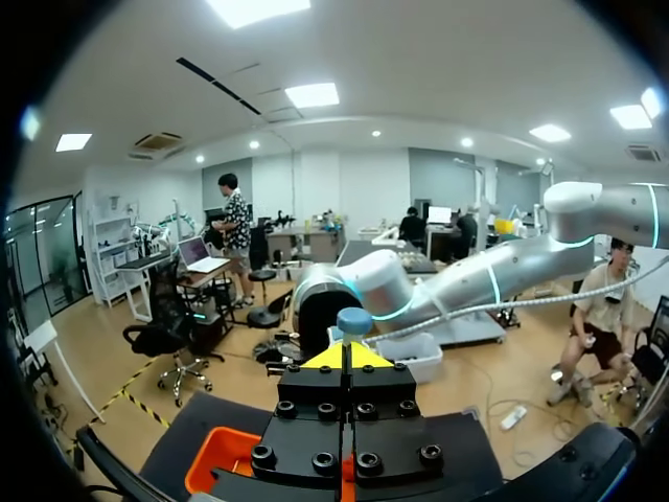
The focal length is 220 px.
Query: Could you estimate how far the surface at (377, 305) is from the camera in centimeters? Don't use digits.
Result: Thirty-seven centimetres
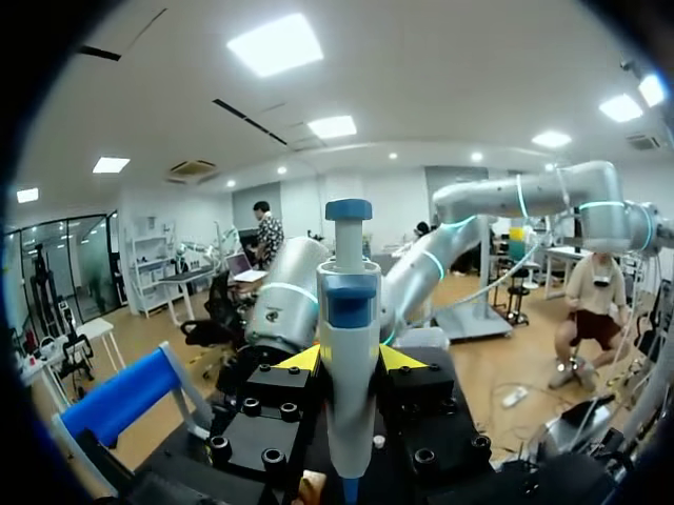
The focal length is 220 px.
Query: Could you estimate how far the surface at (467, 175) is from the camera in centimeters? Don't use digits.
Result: Four hundred seventy-one centimetres
